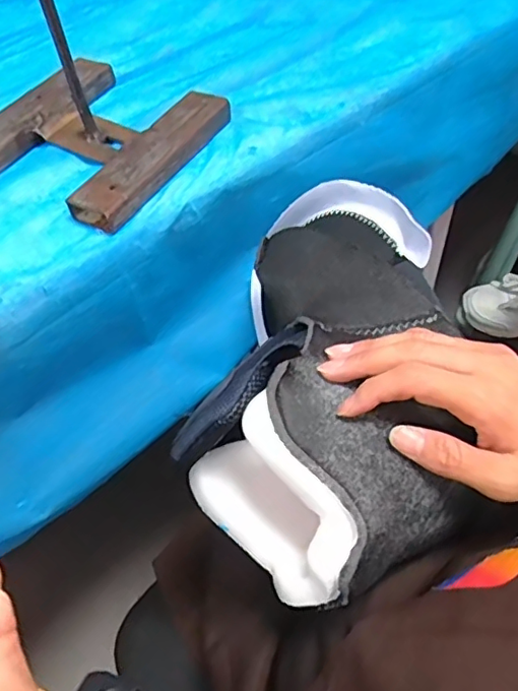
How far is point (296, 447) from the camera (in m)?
0.341
